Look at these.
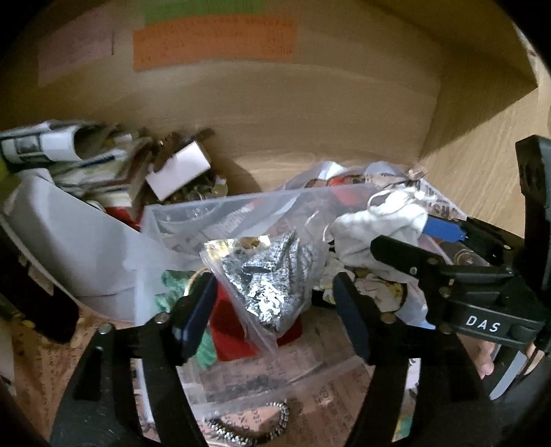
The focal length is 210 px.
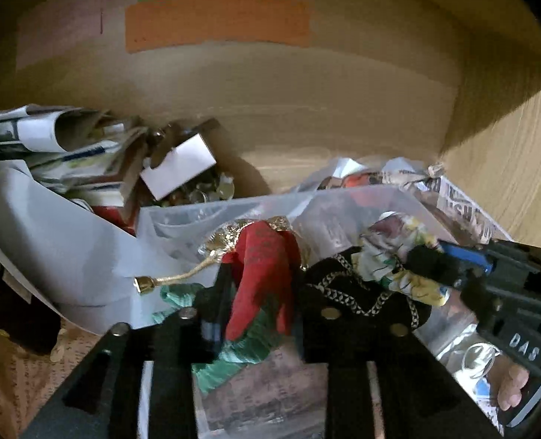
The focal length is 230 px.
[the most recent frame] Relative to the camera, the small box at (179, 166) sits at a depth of 0.198 metres.
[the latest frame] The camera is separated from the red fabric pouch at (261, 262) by 0.108 metres.
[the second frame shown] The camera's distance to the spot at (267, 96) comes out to 0.240 metres.
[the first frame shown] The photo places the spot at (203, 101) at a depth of 0.225 metres.
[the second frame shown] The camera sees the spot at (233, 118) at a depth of 0.250 metres.
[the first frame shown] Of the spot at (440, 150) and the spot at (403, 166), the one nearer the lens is the spot at (440, 150).
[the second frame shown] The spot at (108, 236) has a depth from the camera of 0.166 metres.
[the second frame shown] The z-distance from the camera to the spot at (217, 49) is 0.190 metres.
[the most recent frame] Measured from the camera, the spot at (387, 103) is 0.273 metres away.
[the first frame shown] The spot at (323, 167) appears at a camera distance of 0.339 metres.
